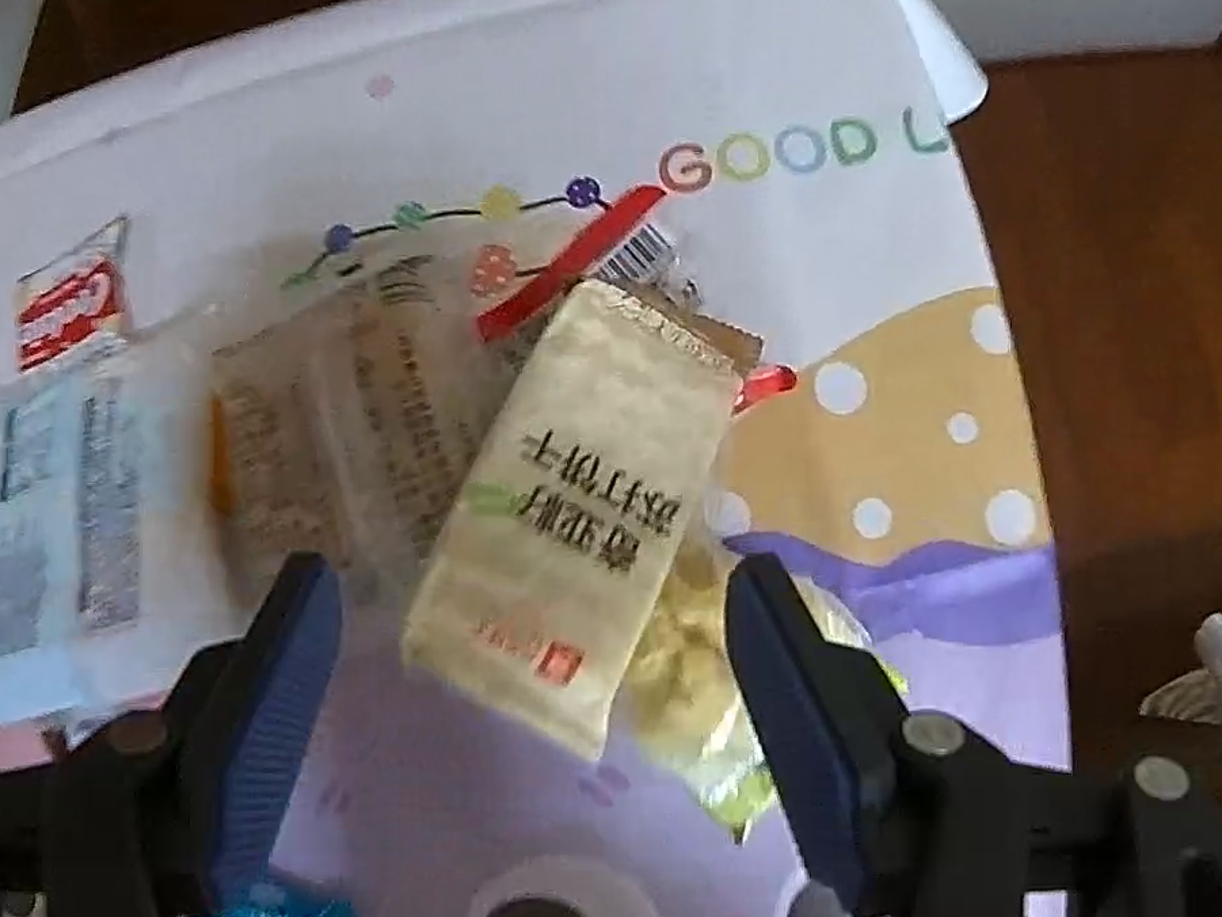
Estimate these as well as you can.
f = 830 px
The real width of the yellow cracker pack is roughly 5.8 cm.
The camera sees the yellow cracker pack at a depth of 20.6 cm.
